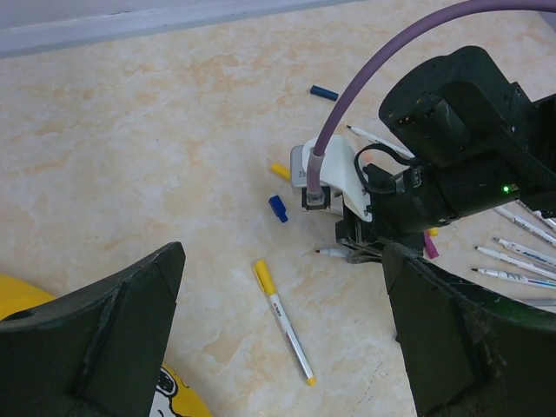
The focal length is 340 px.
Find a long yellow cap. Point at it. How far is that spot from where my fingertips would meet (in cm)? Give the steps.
Where the fingertips would meet: at (284, 252), depth: about 14.9 cm
Long yellow cap: at (261, 269), depth: about 38.1 cm
Ahead = object depth - fingertip depth = 38.1 - 14.9 = 23.2 cm
Right of the fingertips: about -2.4 cm
Down from the fingertips: about 4.9 cm
Total distance = sqrt(ahead^2 + right^2 + down^2) = sqrt(23.2^2 + (-2.4)^2 + 4.9^2) = 23.8 cm
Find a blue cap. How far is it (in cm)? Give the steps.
Pixel: (279, 208)
Edges: (272, 196), (285, 220)
Apparent span = sqrt((285 - 272)^2 + (220 - 196)^2) = 27 px
True span: about 3.4 cm
Distance from the camera = focal length * true span / apparent span = 340 * 3.4 / 27 = 42.8 cm
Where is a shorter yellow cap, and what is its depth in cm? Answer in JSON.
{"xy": [276, 168], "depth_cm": 43.8}
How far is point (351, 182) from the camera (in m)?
0.275
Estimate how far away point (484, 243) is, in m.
0.445
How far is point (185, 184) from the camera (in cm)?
42.0
